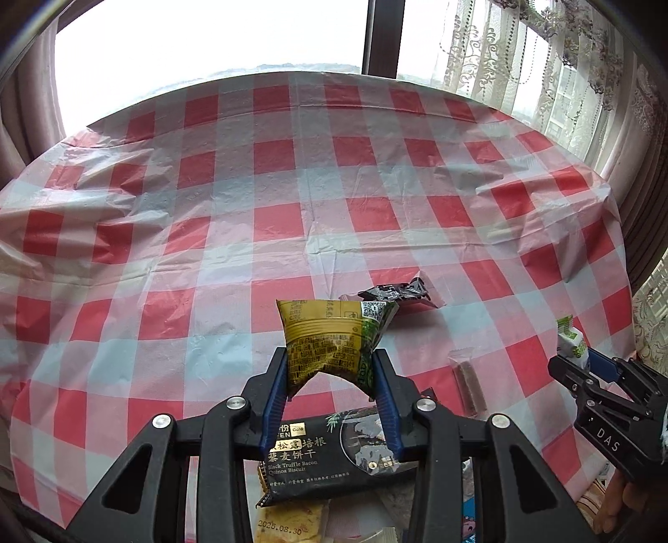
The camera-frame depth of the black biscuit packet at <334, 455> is 126 millimetres.
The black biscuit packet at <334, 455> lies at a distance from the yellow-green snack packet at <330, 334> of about 80 millimetres.
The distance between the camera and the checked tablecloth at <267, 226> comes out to 278 millimetres.
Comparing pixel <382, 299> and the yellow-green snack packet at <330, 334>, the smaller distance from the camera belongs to the yellow-green snack packet at <330, 334>.
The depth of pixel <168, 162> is 289 millimetres.
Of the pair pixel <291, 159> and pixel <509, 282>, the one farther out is pixel <291, 159>.
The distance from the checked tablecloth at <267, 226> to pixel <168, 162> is 202 millimetres.
